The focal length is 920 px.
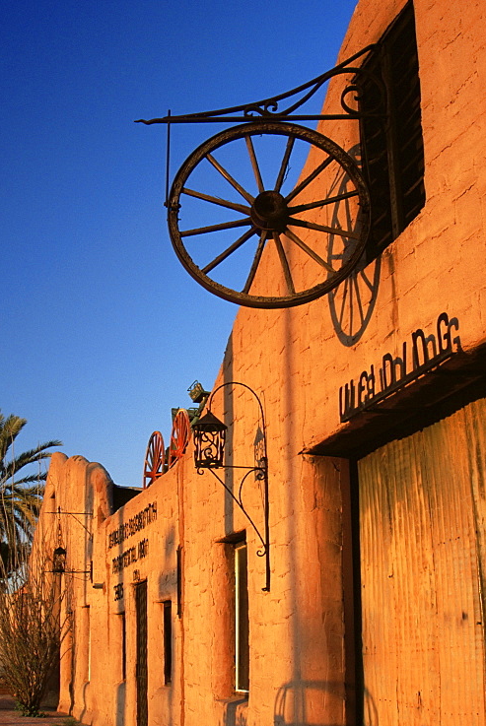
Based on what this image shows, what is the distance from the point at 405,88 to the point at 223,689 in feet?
21.0

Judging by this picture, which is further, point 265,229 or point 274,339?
point 274,339

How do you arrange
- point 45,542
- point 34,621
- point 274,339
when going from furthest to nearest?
point 45,542, point 34,621, point 274,339

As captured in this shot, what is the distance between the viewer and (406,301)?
594 cm

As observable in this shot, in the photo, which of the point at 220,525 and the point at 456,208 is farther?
the point at 220,525

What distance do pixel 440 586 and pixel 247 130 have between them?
3.34 m

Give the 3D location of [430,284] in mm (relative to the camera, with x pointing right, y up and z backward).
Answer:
(1135, 476, -5638)

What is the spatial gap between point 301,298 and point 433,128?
139cm

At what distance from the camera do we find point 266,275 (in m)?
8.80

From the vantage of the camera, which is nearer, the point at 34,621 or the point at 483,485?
the point at 483,485

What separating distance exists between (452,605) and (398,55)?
393 cm

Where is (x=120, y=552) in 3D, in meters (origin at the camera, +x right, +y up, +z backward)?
(-2.23, -3.44, -16.58)

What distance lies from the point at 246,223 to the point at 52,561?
1700 cm

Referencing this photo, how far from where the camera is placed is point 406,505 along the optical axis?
6.53 m

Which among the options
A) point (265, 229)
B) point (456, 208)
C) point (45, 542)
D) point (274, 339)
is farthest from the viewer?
point (45, 542)

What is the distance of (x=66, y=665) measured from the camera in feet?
73.5

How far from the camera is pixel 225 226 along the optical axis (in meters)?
6.61

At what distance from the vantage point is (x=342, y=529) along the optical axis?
7.33m

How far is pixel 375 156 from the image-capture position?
7.09 metres

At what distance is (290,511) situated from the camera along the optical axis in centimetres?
770

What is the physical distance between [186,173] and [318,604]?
340 centimetres

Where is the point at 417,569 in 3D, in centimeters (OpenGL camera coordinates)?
(120, -143, -631)

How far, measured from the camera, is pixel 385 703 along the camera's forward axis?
6531 millimetres
